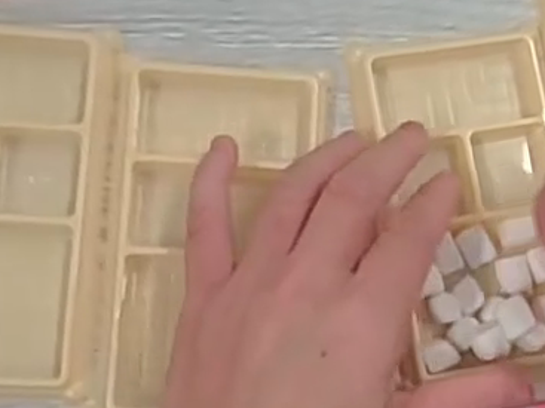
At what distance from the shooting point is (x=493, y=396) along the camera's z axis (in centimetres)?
30.6

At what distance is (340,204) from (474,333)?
79mm

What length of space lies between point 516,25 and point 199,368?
0.188 m

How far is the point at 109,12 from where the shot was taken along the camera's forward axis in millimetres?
363

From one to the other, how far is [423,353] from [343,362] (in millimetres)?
76

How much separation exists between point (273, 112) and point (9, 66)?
0.098 meters

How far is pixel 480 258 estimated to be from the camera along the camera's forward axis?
0.343 m

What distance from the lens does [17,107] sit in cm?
35.1

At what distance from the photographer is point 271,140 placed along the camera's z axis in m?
0.356

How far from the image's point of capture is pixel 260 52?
0.364 m

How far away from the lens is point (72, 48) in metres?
0.358

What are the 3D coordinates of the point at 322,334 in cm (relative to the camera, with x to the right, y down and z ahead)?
(1.5, 3.8, 26.9)

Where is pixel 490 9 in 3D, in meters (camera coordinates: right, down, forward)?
(0.088, -0.079, 0.367)

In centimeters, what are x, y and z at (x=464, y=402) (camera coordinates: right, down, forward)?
(6.4, 6.7, 30.4)

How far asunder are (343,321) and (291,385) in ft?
0.078

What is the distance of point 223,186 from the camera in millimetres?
325

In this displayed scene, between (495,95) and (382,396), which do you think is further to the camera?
(495,95)

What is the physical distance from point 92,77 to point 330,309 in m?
0.139

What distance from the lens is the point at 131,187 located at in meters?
0.352
